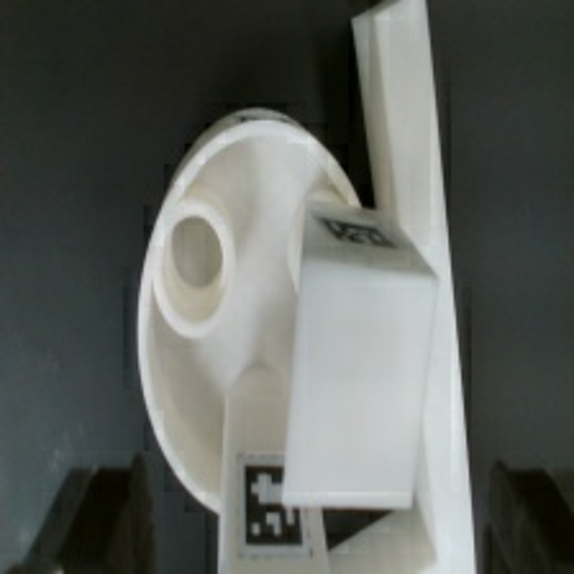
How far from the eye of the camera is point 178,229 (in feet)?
0.58

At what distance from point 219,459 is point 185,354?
3.1 centimetres

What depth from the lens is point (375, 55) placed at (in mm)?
159

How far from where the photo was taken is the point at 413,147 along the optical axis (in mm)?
163

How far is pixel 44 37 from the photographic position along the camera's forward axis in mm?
164

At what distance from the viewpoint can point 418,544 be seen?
0.695 feet

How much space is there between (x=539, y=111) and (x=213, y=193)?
162 millimetres

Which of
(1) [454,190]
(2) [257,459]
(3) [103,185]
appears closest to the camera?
(2) [257,459]

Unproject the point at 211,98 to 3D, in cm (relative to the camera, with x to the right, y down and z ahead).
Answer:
(-3.5, -4.5, 17.8)

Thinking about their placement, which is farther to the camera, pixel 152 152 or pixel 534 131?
pixel 534 131

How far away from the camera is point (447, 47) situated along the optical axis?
0.19 m

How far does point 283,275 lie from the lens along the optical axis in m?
0.19

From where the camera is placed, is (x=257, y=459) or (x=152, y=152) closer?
(x=257, y=459)

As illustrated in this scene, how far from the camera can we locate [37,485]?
19.8 cm

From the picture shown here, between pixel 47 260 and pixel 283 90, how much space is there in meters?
0.11

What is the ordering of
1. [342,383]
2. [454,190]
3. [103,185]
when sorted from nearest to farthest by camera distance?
1. [342,383]
2. [103,185]
3. [454,190]

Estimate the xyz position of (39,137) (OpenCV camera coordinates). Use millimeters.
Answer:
(-106, -34, 171)

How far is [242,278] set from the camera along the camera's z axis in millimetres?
184

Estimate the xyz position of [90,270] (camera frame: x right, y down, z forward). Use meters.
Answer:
(-0.090, -0.003, 0.184)

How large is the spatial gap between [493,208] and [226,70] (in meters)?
0.14

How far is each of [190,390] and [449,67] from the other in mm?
148

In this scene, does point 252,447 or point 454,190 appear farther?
point 454,190

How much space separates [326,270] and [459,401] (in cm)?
12.5
